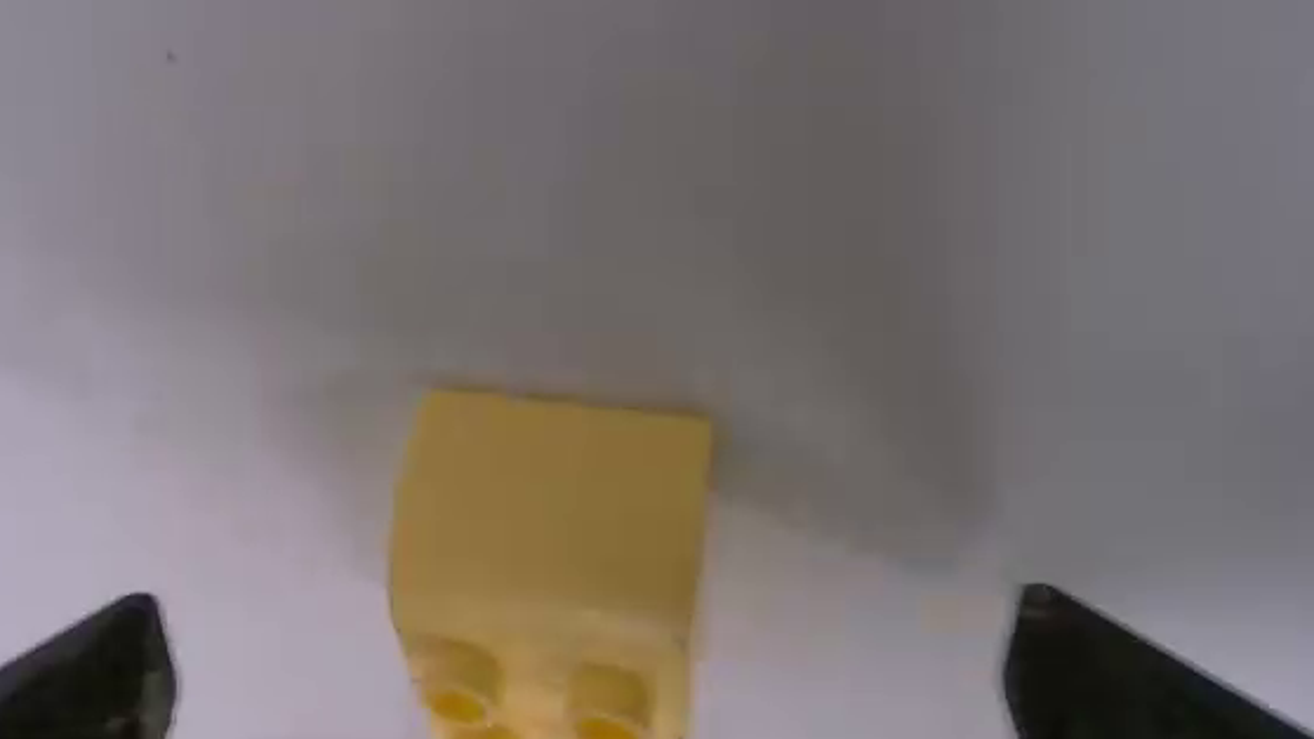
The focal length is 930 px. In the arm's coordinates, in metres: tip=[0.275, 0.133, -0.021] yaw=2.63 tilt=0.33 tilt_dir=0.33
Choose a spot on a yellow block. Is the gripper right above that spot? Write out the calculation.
Yellow block: pixel (549, 533)
Spot straight below the gripper: (591, 643)
Error right in the picture ≈ -0.005 m
Error up in the picture ≈ 0.012 m
Picture right, in the arm's axes = (cos(yaw), sin(yaw)) = (cos(2.63), sin(2.63)) = (-0.872, 0.490)
Picture up, in the arm's axes = (-sin(yaw), cos(yaw)) = (-0.490, -0.872)
Move = error right · picture right + error up · picture up = -0.005 · (-0.872, 0.490) + 0.012 · (-0.490, -0.872) = (-0.002, -0.013) m
Goal = tip + move = (0.275, 0.133) + (-0.002, -0.013) = (0.273, 0.120) m
Distance to move = √((-0.002)² + (-0.013)²) = 0.013 m
Lined up (within 0.02 m)? 0.013 < 0.02, so yes
